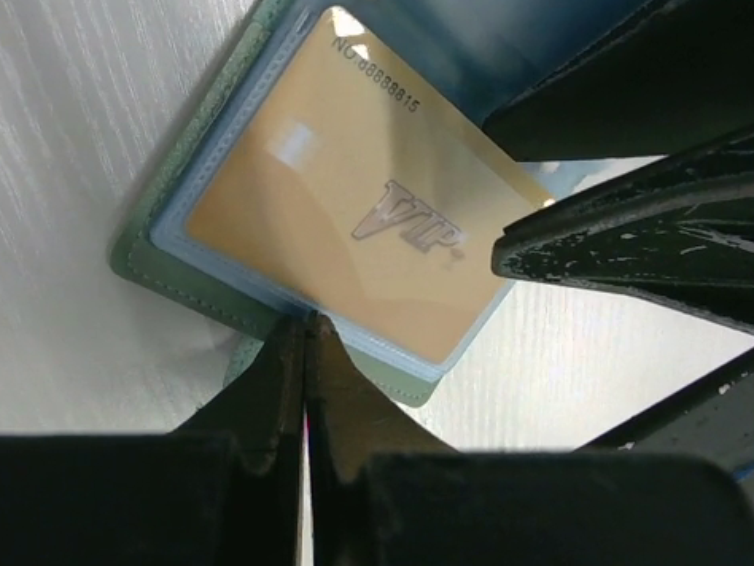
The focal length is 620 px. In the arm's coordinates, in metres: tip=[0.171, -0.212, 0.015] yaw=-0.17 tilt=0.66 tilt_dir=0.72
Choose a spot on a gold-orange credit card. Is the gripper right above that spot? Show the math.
Gold-orange credit card: at (360, 193)
Where the gripper would land: (296, 320)
Offset right in the image ~ 0.012 m
Offset up in the image ~ 0.034 m
Image right, in the arm's axes = (cos(yaw), sin(yaw)) = (cos(-0.17), sin(-0.17)) = (0.986, -0.169)
Image up, in the arm's axes = (-sin(yaw), cos(yaw)) = (0.169, 0.986)
Move = offset right * image right + offset up * image up = 0.012 * (0.986, -0.169) + 0.034 * (0.169, 0.986) = (0.018, 0.031) m
Target = tip + move = (0.171, -0.212) + (0.018, 0.031) = (0.189, -0.181) m
Length of the move = sqrt(0.018**2 + 0.031**2) = 0.036 m
Lined up (within 0.02 m)? 0.036 >= 0.02, so no
